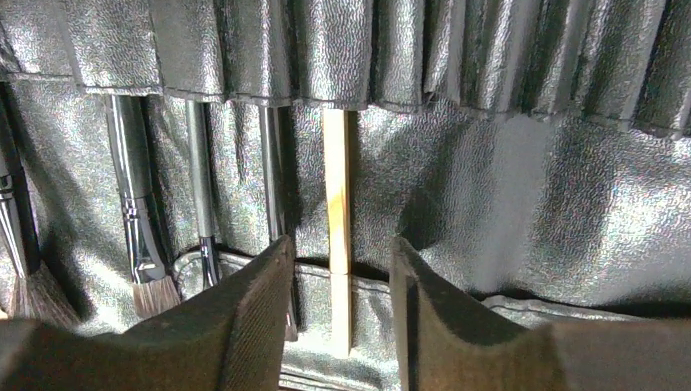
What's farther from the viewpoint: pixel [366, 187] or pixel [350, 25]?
pixel [366, 187]
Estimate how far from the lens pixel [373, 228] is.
15.1 centimetres
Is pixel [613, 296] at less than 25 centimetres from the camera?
yes
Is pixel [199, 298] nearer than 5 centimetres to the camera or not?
no
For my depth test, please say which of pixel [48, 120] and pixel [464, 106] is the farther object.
pixel [48, 120]
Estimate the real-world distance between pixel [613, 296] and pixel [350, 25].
12.0 centimetres
